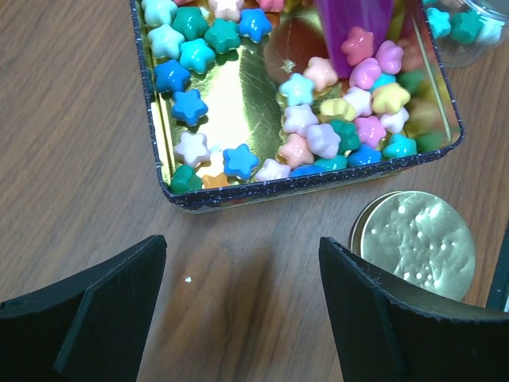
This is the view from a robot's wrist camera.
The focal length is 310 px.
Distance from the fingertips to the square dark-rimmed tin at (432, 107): fifteen centimetres.
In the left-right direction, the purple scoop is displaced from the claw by six centimetres to the right.
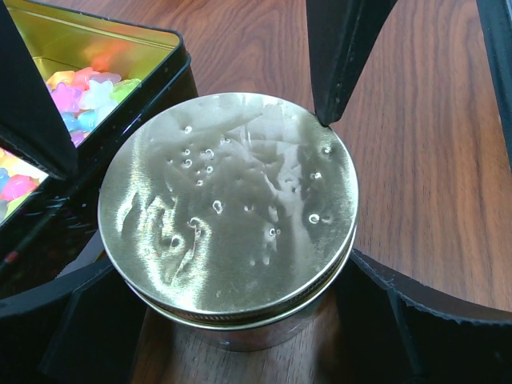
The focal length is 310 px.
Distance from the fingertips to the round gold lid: six centimetres.
